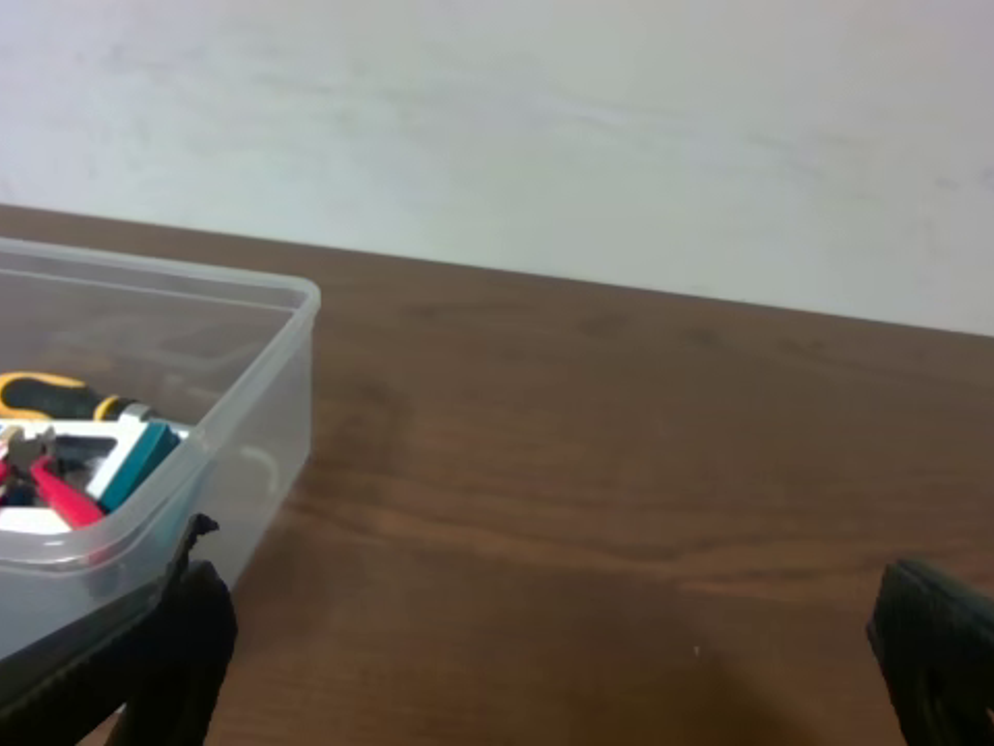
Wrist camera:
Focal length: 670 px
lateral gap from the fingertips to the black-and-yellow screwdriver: Left by 11 in
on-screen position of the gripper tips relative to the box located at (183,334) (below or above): Below
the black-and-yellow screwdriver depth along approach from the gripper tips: 9 in
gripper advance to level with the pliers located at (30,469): 7 in
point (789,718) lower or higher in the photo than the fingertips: Lower
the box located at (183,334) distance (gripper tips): 13 in
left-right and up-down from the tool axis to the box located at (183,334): Left by 7 in, then down by 2 in
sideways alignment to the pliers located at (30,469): Left by 9 in
